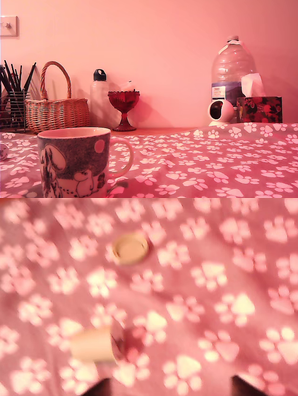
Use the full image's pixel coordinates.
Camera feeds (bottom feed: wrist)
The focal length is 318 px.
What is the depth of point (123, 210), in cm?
37.0
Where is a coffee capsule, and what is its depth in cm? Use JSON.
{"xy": [94, 344], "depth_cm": 25.1}
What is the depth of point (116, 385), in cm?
25.8
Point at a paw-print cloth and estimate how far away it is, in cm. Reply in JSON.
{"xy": [268, 285], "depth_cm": 28.7}
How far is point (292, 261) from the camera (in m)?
0.30
